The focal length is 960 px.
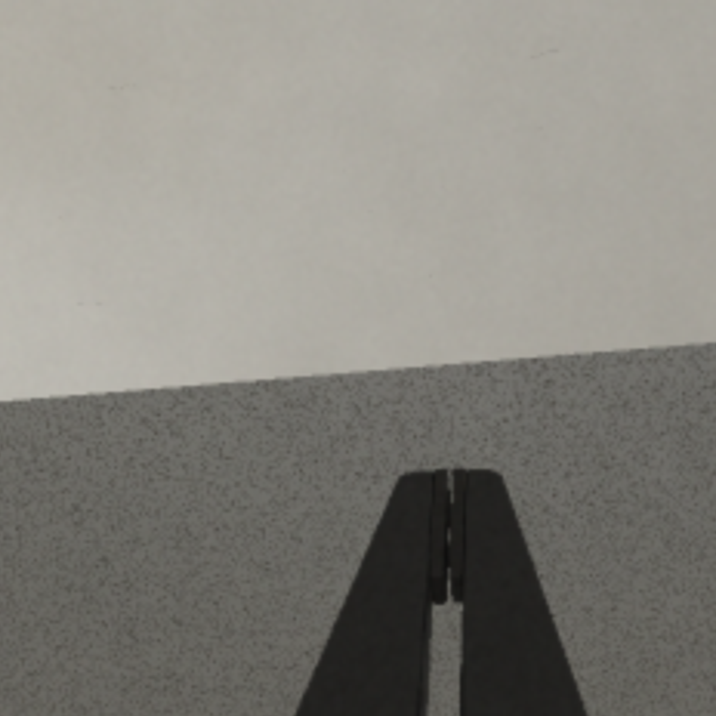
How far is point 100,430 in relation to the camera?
1557 millimetres

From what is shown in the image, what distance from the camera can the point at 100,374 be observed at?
0.502 meters

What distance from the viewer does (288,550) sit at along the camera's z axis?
175.3 centimetres

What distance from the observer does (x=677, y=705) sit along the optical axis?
2.099 meters

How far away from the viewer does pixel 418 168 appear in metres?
0.403

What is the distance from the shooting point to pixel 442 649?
1.966 meters

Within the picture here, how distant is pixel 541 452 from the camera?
153.7 cm
